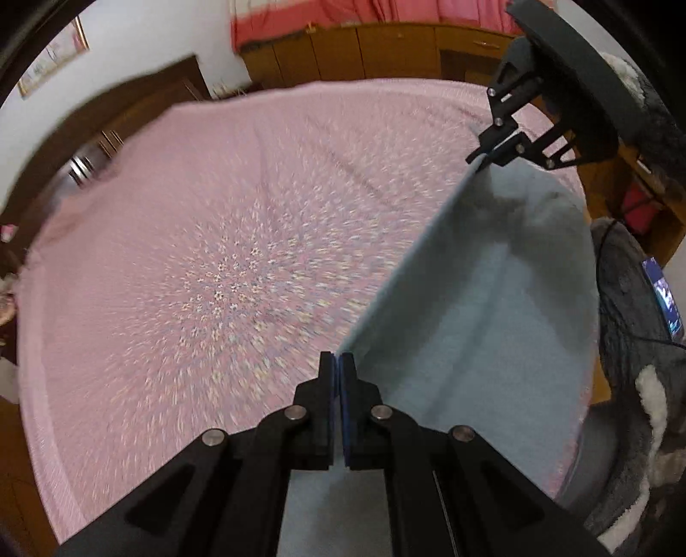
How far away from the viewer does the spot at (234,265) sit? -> I'd estimate 33.9 cm.
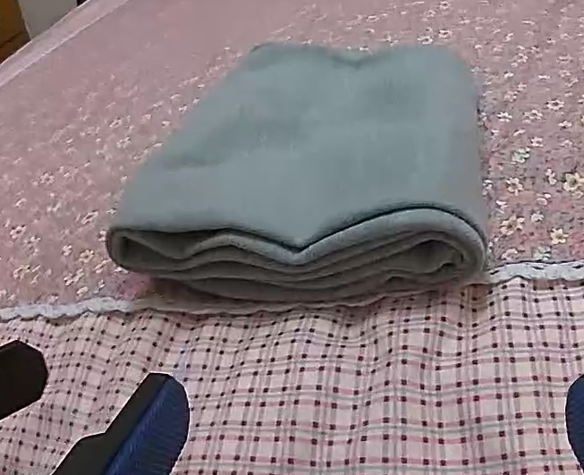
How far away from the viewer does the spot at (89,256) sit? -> I'd estimate 33.8 cm.
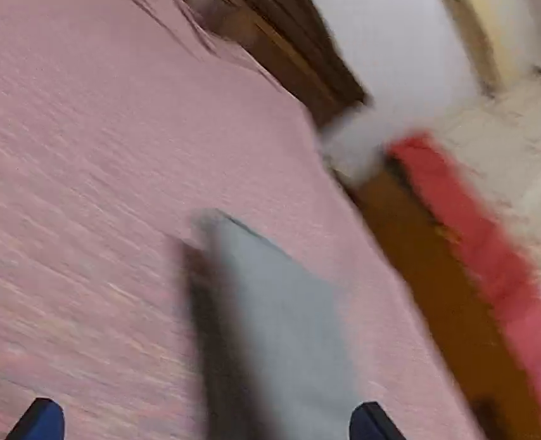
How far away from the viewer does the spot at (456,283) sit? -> I'd estimate 225.6 cm.
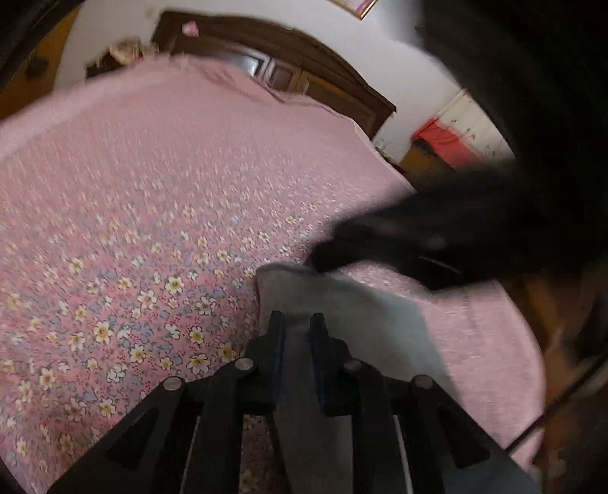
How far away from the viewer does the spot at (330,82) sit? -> I'd estimate 161.5 cm.
